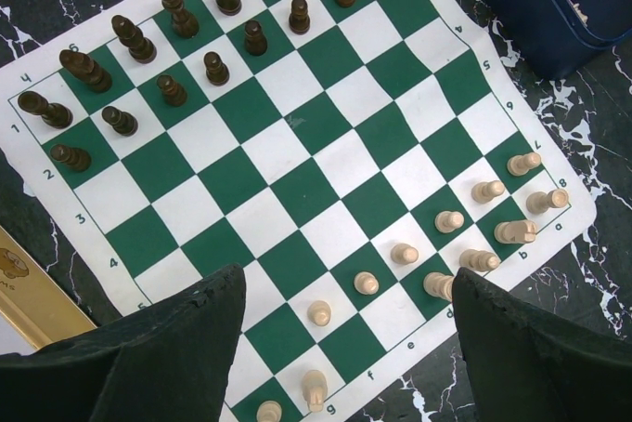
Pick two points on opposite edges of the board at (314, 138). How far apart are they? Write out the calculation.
Real size: about 33.3 cm
Opposite edges: (107, 292), (471, 23)
Size in the image = sqrt((471 - 107)^2 + (292 - 23)^2) = 453 px
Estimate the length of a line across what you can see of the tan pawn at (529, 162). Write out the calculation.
Real size: about 2.6 cm
Opposite edges: (508, 167), (541, 160)
Size in the image = sqrt((541 - 508)^2 + (167 - 160)^2) = 34 px
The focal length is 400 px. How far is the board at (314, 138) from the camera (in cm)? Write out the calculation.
Depth = focal length * real size / size in the image = 400 * 33.3 / 453 = 29.4 cm
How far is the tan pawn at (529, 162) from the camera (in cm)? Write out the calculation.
Depth = focal length * real size / size in the image = 400 * 2.6 / 34 = 30.6 cm
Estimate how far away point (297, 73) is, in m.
0.294
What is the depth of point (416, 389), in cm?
29.5
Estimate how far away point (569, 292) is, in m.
0.315
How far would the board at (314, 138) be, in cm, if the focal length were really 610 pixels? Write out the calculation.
Depth = focal length * real size / size in the image = 610 * 33.3 / 453 = 44.8 cm
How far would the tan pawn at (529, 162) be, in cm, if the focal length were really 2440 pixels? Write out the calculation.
Depth = focal length * real size / size in the image = 2440 * 2.6 / 34 = 186.6 cm
